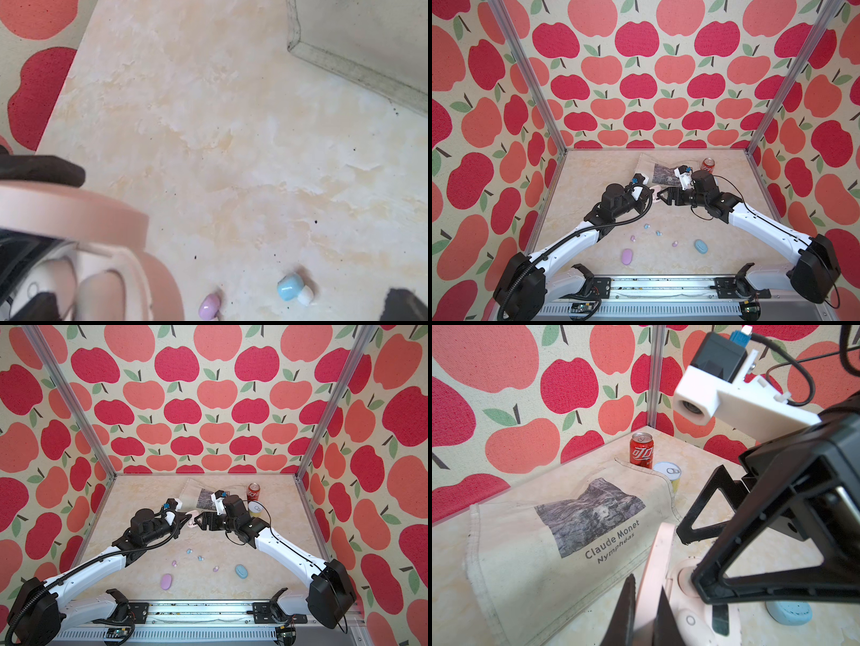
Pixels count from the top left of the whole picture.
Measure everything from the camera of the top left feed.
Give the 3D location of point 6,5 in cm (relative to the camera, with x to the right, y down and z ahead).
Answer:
(-33.1, -23.3, 57.4)

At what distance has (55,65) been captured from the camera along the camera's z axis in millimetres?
663

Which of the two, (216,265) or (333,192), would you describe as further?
(216,265)

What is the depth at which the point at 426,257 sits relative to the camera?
256 millimetres

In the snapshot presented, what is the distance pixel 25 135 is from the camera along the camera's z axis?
67.4 centimetres

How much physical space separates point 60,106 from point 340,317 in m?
0.509

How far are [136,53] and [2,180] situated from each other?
0.425 metres

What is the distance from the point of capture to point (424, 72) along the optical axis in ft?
0.770

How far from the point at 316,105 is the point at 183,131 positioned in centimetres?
15.7

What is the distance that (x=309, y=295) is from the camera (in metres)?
0.296

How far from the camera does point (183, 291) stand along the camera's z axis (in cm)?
38.1

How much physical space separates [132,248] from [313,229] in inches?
9.31

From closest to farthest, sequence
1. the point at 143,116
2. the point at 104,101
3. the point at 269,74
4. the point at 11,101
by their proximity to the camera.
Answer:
1. the point at 269,74
2. the point at 143,116
3. the point at 104,101
4. the point at 11,101

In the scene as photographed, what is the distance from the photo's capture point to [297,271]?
1.021 feet

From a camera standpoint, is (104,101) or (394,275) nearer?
(394,275)

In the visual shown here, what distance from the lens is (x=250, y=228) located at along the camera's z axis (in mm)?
344

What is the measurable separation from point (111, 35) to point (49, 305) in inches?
20.38

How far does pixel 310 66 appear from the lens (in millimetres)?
332

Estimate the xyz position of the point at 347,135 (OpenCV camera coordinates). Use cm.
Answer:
(10.7, -2.0, 30.1)

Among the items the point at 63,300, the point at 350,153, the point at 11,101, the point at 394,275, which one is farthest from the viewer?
the point at 11,101

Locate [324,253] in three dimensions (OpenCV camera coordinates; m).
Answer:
(0.085, 0.064, 0.299)

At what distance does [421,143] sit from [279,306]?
0.522 feet

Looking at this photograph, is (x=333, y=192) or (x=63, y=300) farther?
(x=333, y=192)
